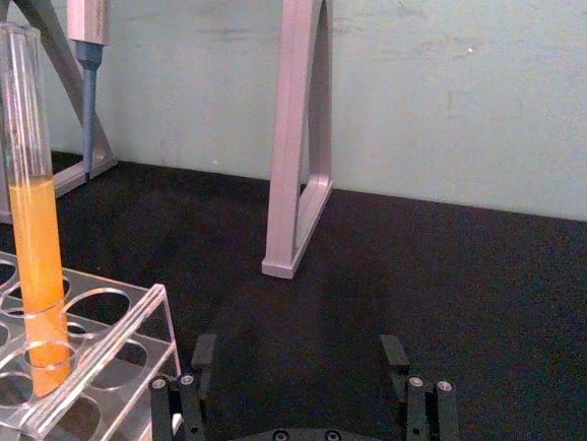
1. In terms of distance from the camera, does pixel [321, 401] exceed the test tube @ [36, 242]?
yep
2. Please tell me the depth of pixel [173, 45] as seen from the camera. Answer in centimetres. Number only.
43.1
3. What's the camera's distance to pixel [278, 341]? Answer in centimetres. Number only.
25.7
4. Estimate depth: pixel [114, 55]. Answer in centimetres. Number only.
45.4
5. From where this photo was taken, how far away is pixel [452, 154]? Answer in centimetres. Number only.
41.0
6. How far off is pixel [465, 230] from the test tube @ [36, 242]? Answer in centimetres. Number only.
34.6
